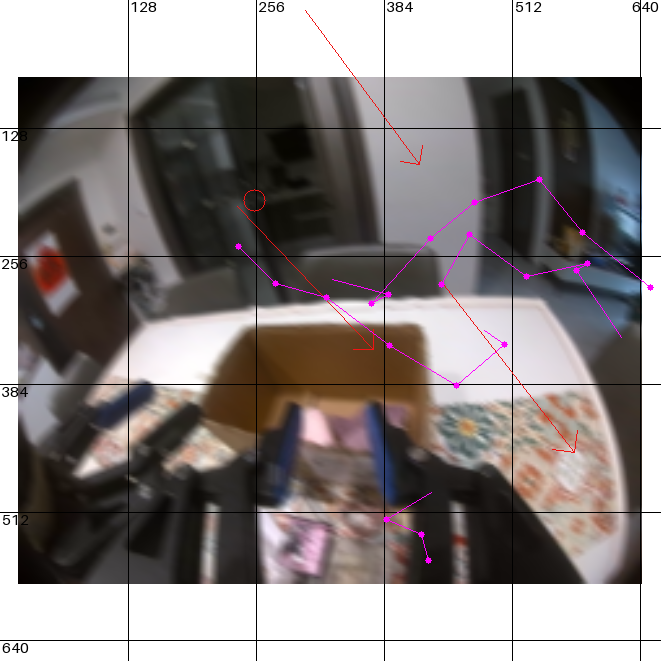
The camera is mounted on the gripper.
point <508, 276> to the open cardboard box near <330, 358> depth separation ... 145.5 cm.
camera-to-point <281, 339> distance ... 30.6 cm.
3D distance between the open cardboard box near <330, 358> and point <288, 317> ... 30.1 cm.
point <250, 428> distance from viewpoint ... 31.2 cm.
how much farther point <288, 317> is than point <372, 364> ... 27.9 cm.
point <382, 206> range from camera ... 107.7 cm.
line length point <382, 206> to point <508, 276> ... 155.5 cm.
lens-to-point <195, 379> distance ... 48.1 cm.
